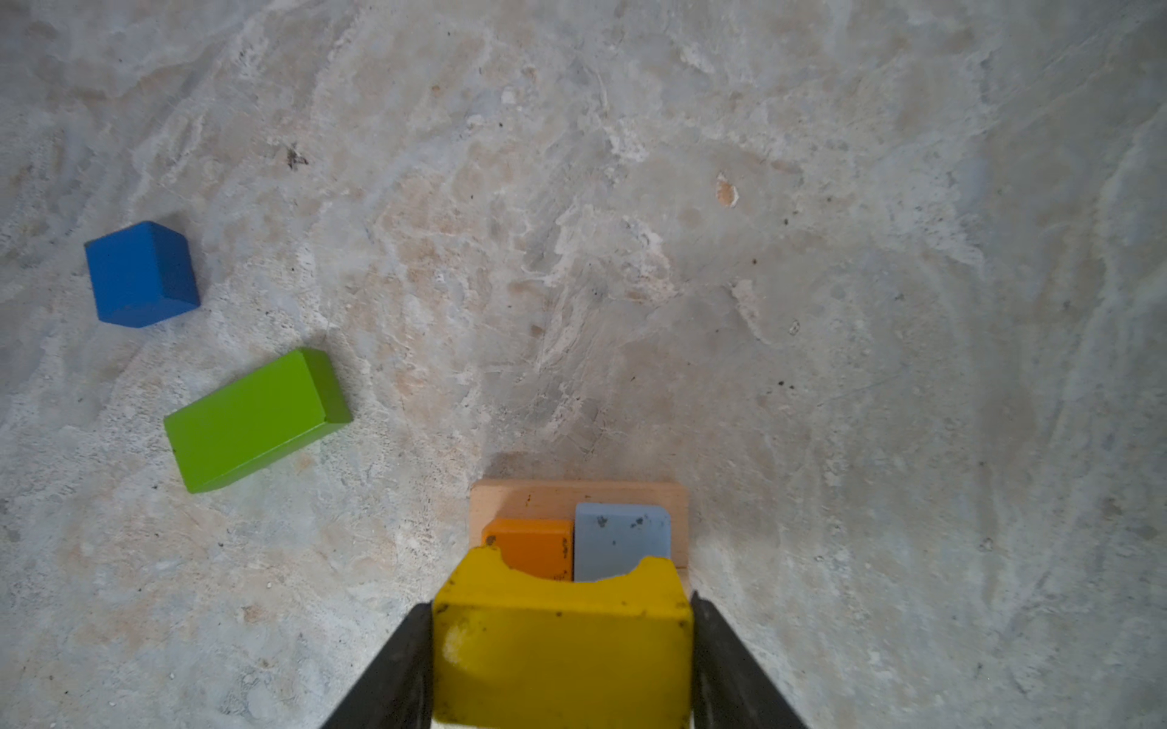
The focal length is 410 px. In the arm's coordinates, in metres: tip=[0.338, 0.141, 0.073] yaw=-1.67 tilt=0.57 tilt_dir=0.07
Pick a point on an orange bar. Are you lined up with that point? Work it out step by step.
Orange bar: pixel (532, 542)
Spot straight below the gripper: (558, 625)
Offset right in the image ≈ -0.012 m
Offset up in the image ≈ 0.010 m
Image right, in the arm's axes = (cos(yaw), sin(yaw)) = (cos(-1.67), sin(-1.67)) = (-0.099, -0.995)
Image up, in the arm's axes = (-sin(yaw), cos(yaw)) = (0.995, -0.099)
Move = offset right × image right + offset up × image up = -0.012 × (-0.099, -0.995) + 0.010 × (0.995, -0.099) = (0.011, 0.011) m
Goal = tip + move = (0.338, 0.141) + (0.011, 0.011) = (0.349, 0.152) m
Length of the move = √(0.011² + 0.011²) = 0.016 m
Lined up (within 0.02 m)? 0.016 < 0.02, so yes
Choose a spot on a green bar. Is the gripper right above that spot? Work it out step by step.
Green bar: pixel (277, 408)
Spot straight below the gripper: (558, 625)
Offset right in the image ≈ -0.109 m
Offset up in the image ≈ 0.050 m
Image right, in the arm's axes = (cos(yaw), sin(yaw)) = (cos(-1.67), sin(-1.67)) = (-0.099, -0.995)
Image up, in the arm's axes = (-sin(yaw), cos(yaw)) = (0.995, -0.099)
Move = offset right × image right + offset up × image up = -0.109 × (-0.099, -0.995) + 0.050 × (0.995, -0.099) = (0.061, 0.104) m
Goal = tip + move = (0.338, 0.141) + (0.061, 0.104) = (0.399, 0.245) m
Length of the move = √(0.061² + 0.104²) = 0.121 m
Lined up (within 0.02 m)? 0.121 ≥ 0.02, so no
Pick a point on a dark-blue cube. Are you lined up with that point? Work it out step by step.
Dark-blue cube: pixel (140, 262)
Spot straight below the gripper: (558, 625)
Offset right in the image ≈ -0.166 m
Offset up in the image ≈ 0.103 m
Image right, in the arm's axes = (cos(yaw), sin(yaw)) = (cos(-1.67), sin(-1.67)) = (-0.099, -0.995)
Image up, in the arm's axes = (-sin(yaw), cos(yaw)) = (0.995, -0.099)
Move = offset right × image right + offset up × image up = -0.166 × (-0.099, -0.995) + 0.103 × (0.995, -0.099) = (0.119, 0.155) m
Goal = tip + move = (0.338, 0.141) + (0.119, 0.155) = (0.457, 0.296) m
Length of the move = √(0.119² + 0.155²) = 0.195 m
Lined up (within 0.02 m)? 0.195 ≥ 0.02, so no
